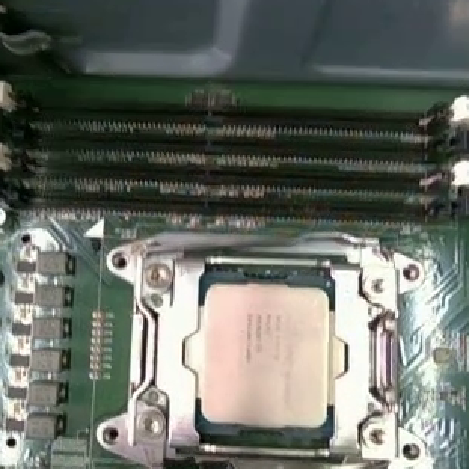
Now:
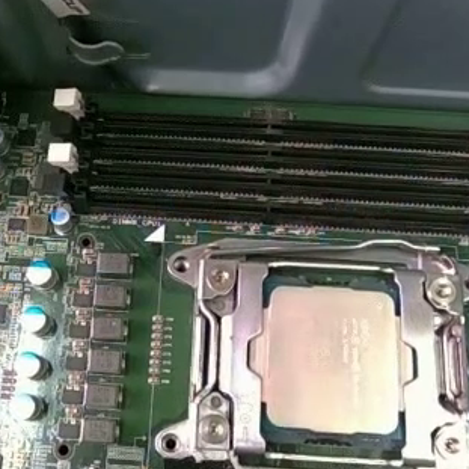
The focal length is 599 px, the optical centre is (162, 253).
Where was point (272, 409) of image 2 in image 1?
[206, 404]
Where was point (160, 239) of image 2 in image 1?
[99, 233]
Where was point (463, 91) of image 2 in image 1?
[413, 70]
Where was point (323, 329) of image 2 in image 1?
[257, 326]
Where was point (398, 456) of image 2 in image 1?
[326, 446]
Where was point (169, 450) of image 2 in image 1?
[110, 442]
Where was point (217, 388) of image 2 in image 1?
[155, 384]
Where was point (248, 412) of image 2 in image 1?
[183, 407]
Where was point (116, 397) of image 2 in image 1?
[59, 392]
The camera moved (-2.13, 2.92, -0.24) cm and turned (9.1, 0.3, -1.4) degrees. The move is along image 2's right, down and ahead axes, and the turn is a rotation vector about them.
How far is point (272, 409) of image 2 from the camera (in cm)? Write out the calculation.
Match in image 1: (206, 404)
Lens distortion: small
Corrected for the turn = (206, 404) rotated by (-9.1, -0.3, 1.4) degrees = (200, 511)
Shift in y = 511 - 409 = 102 px
Pixels from centre = 511 - 253 = 258 px
Depth = (focal length * move down - pixels from centre * move ahead) / shift = (599 * 2.92 - 258 * (-0.24)) / 102 = (1749.08 - (-61.92)) / 102 = 1811 / 102 = 17.8 cm
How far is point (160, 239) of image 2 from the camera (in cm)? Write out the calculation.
Match in image 1: (99, 233)
Lens distortion: small
Corrected for the turn = (99, 233) rotated by (-9.1, -0.3, 1.4) degrees = (95, 327)
Shift in y = 327 - 239 = 88 px
Pixels from centre = 327 - 253 = 74 px
Depth = (focal length * move down - pixels from centre * move ahead) / shift = (599 * 2.92 - 74 * (-0.24)) / 88 = (1749.08 - (-17.76)) / 88 = 1766.84 / 88 = 20.1 cm
